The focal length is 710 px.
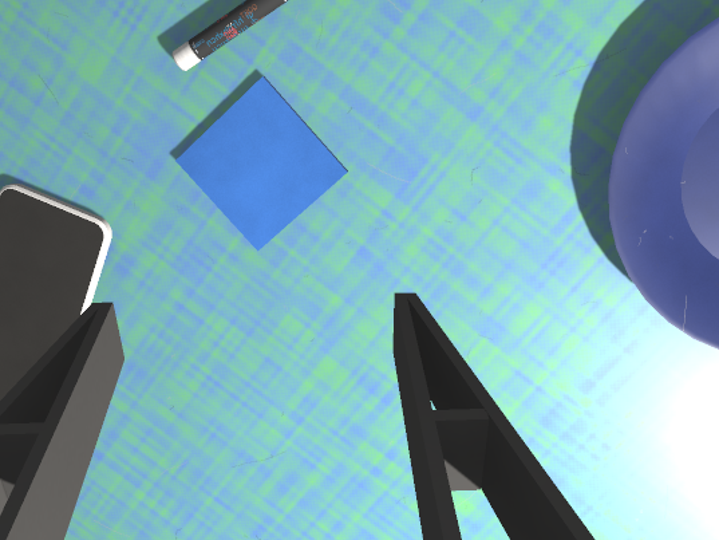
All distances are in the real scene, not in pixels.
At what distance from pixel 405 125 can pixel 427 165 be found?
24 millimetres

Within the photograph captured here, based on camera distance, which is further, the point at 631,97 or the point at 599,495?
the point at 599,495

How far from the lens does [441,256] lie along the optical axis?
38.5 centimetres

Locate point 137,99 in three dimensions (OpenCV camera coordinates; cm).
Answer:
(-12.1, -9.2, 37.5)

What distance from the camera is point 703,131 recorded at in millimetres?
353

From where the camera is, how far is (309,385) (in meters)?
0.413

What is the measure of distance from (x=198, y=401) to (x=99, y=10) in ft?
0.748

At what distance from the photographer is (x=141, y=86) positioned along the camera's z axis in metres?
0.373

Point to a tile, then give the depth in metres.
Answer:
(261,164), 0.375 metres

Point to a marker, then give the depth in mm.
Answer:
[259, 6], 345 mm

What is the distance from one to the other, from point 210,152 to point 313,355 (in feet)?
0.423

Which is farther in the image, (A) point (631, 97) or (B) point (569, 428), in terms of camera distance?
(B) point (569, 428)

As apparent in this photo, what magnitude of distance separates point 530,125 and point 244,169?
151mm

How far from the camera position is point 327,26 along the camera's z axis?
357 millimetres

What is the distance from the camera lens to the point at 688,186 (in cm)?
36.1

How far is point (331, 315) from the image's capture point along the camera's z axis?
0.400 metres

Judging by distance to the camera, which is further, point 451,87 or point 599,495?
point 599,495

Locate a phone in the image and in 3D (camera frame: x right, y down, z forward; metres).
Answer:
(27, 288), at (-0.193, 0.011, 0.402)

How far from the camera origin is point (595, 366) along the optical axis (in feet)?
1.298

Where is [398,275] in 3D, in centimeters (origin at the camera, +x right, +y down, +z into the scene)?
(2.1, 0.3, 39.0)
